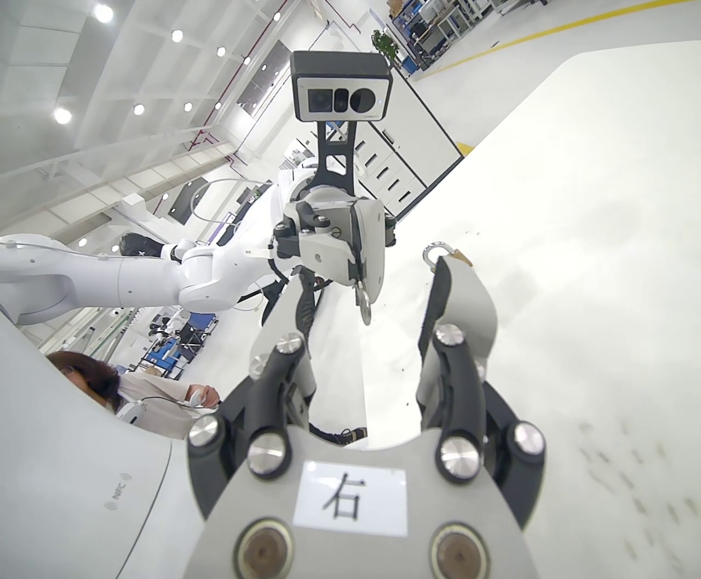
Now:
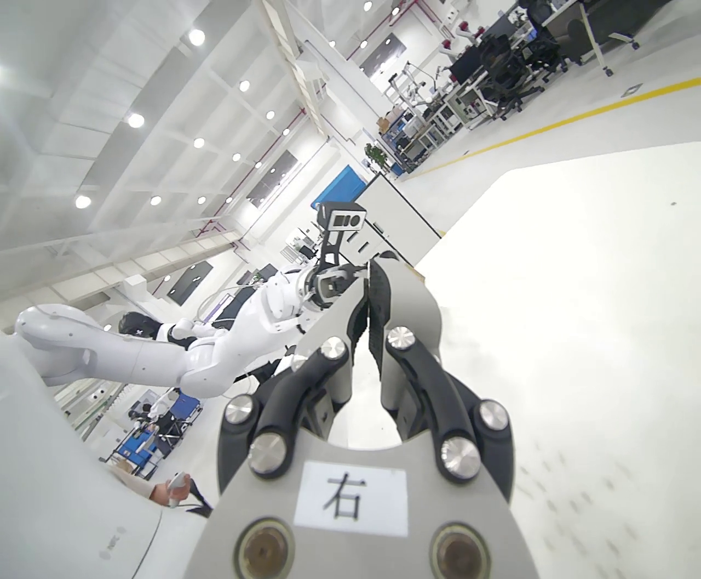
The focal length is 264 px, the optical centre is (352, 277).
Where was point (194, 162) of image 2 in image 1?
[174, 60]
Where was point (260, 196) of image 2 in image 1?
[253, 100]
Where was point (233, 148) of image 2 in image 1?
[216, 40]
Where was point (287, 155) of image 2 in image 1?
[280, 48]
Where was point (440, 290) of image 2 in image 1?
[475, 213]
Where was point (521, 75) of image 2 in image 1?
out of view
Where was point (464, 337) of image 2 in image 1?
[509, 274]
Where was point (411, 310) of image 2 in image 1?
moved
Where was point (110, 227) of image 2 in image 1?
[95, 143]
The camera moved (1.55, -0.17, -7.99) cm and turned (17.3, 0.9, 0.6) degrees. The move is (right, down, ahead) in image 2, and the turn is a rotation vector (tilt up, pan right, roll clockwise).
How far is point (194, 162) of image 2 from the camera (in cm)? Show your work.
Same point in image 1: (174, 60)
Lens distortion: too large to triangulate
Depth ≈ 454.8 cm
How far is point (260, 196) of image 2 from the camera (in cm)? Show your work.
Same point in image 1: (253, 100)
Lens distortion: small
Without the rotation = (253, 100) rotated by (-17.3, -0.9, -0.6) degrees = (261, 199)
Shift in y = 199 - 196 = 3 px, too small to triangulate
Depth ≈ 617.5 cm
